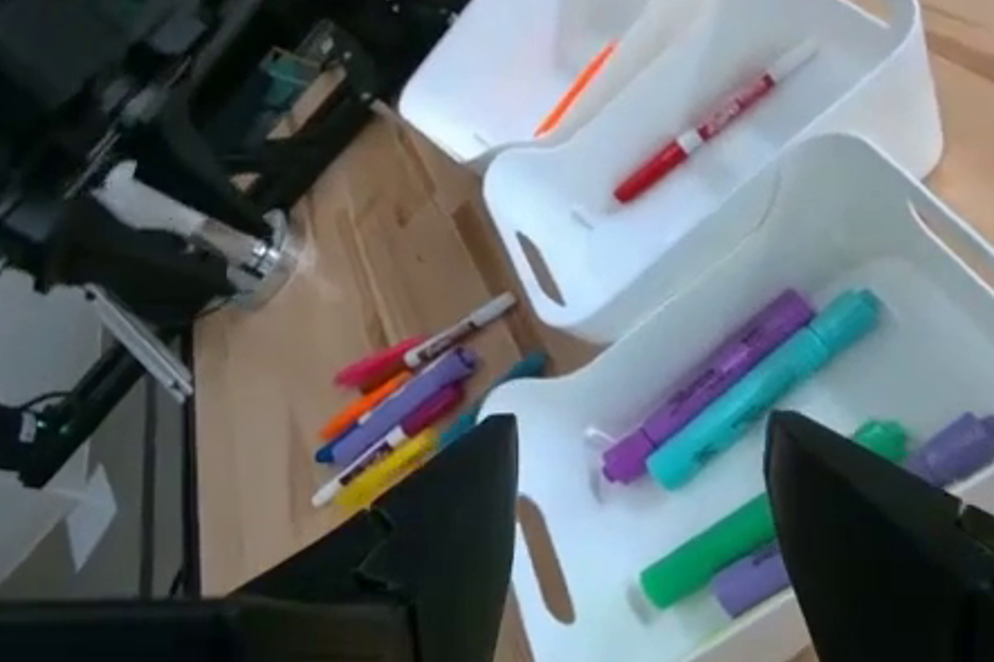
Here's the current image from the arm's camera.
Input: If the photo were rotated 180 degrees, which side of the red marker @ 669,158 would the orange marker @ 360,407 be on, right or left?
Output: Right.
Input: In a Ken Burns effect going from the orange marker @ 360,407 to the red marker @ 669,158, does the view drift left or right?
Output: Right.
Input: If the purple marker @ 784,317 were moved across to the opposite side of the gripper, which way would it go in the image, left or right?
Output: Left.
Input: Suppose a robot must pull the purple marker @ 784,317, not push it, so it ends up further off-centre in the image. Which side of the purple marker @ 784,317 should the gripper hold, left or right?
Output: Right.
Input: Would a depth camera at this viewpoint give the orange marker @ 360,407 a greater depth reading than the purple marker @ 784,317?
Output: Yes.
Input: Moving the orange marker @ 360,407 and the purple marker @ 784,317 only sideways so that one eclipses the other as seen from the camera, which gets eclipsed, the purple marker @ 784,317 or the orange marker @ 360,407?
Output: The orange marker.
